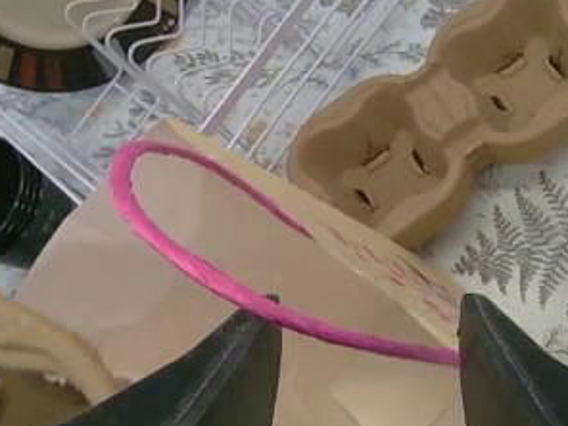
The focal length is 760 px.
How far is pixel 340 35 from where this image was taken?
0.59 m

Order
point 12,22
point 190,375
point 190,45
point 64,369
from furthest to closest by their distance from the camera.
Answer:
1. point 190,45
2. point 12,22
3. point 64,369
4. point 190,375

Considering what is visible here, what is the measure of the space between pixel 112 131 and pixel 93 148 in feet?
0.07

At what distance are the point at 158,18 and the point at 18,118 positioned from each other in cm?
17.1

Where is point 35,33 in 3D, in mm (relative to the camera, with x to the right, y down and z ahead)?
(-192, -140, 613)

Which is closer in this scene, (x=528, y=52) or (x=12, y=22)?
(x=528, y=52)

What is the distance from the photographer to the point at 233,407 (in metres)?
0.10

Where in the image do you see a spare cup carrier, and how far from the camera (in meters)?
(451,121), 0.444 meters

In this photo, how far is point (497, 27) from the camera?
1.542ft

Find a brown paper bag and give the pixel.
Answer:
(137, 298)

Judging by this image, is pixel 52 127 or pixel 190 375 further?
pixel 52 127

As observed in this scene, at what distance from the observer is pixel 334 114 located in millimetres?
489

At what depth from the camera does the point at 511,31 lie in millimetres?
476

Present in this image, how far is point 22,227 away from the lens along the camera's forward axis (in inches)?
21.12

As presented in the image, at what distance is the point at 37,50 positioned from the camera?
2.022 feet

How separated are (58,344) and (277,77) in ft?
1.42

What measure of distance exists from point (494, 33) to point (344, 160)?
0.13 metres

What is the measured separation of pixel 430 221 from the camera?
1.454 feet

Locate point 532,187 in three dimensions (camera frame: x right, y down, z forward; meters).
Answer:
(0.163, -0.017, 0.481)
